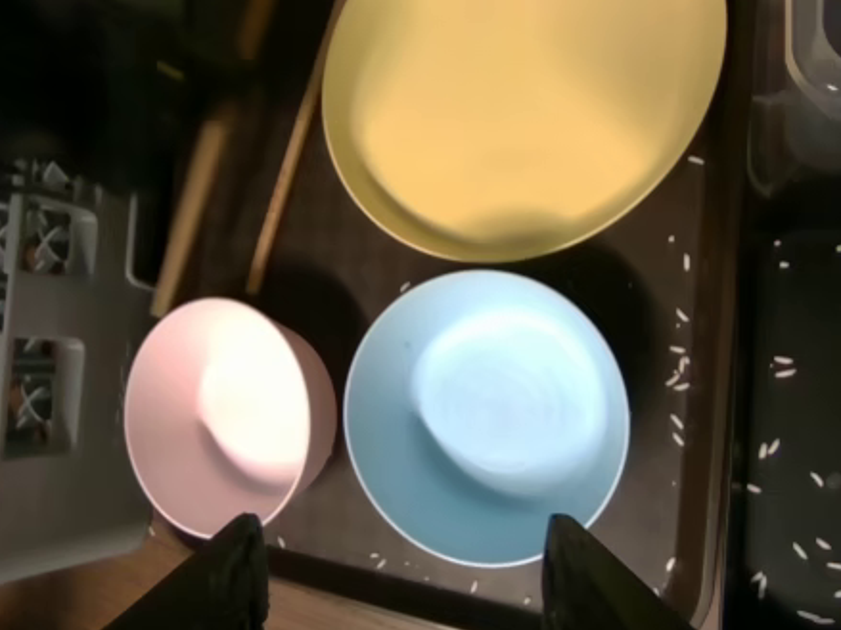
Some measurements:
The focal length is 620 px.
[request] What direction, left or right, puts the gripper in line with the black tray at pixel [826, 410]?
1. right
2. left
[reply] 1
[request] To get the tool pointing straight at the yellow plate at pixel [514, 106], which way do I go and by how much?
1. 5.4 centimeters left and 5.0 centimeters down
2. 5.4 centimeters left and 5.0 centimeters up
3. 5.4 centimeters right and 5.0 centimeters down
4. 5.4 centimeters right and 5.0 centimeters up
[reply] 4
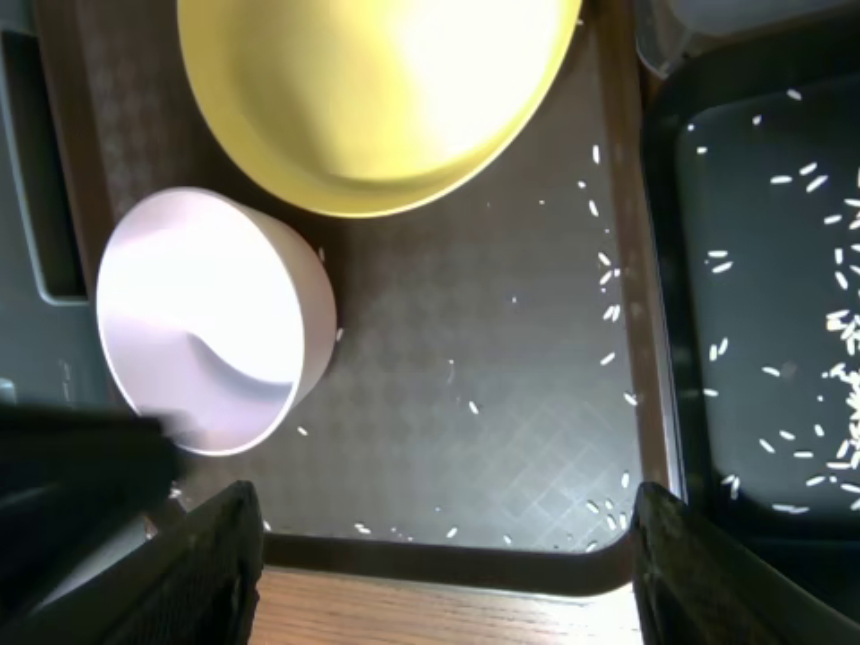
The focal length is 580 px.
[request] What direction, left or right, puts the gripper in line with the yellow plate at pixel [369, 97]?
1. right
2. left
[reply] 2
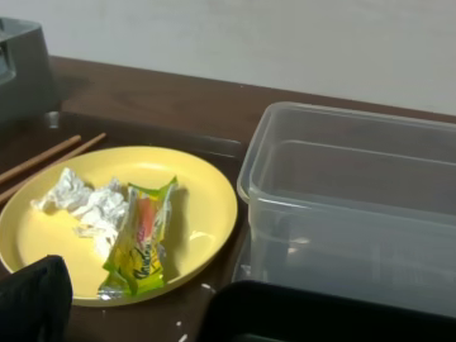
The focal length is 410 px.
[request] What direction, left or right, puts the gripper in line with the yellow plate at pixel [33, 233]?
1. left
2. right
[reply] 1
